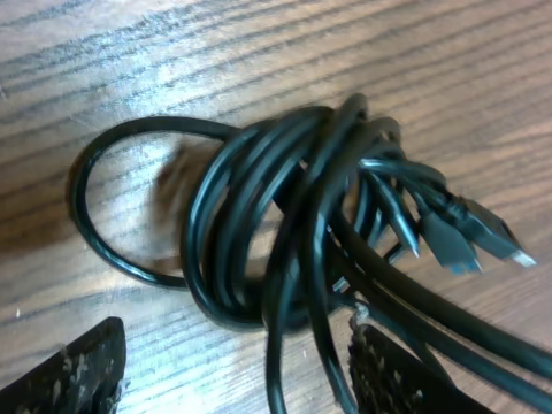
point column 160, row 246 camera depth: 13.2 centimeters.
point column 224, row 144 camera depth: 12.5 centimeters.
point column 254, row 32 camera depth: 13.8 centimeters.
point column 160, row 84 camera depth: 12.4 centimeters.
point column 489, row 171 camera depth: 21.3 centimeters.
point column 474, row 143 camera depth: 20.4 centimeters.
